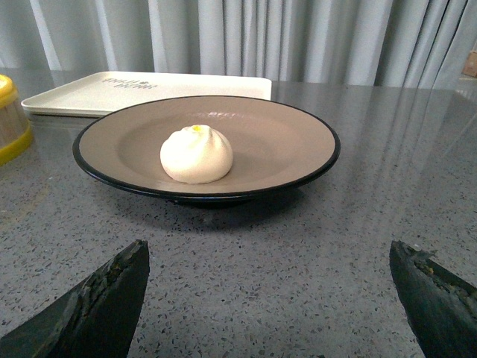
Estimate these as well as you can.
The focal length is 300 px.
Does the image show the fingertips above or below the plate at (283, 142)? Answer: below
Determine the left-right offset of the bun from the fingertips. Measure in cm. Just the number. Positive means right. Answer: -3.9
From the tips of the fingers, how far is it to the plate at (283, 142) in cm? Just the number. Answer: 20.4
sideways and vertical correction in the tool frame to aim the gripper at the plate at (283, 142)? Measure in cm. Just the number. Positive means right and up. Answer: [3.5, -4.2]
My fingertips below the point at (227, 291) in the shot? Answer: no
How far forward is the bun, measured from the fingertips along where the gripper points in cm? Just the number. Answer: 12.3
